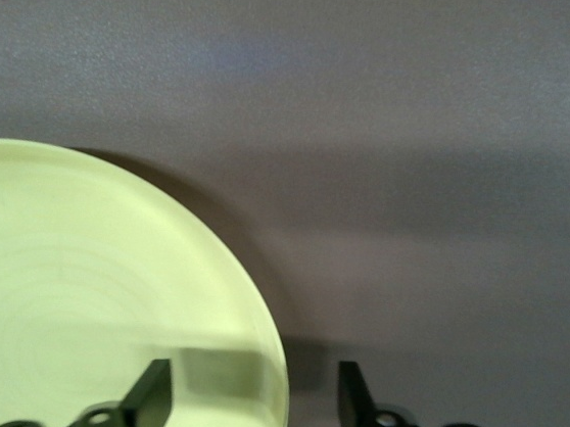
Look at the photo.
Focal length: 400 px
the yellow plate seen at (90, 277) depth value (cm) = 14.9
lateral correction for the yellow plate seen at (90, 277) (cm; use signs: + is right) = -6.3
the yellow plate seen at (90, 277) vertical offset from gripper line, end-effector frame (cm; positive means down) = -4.5
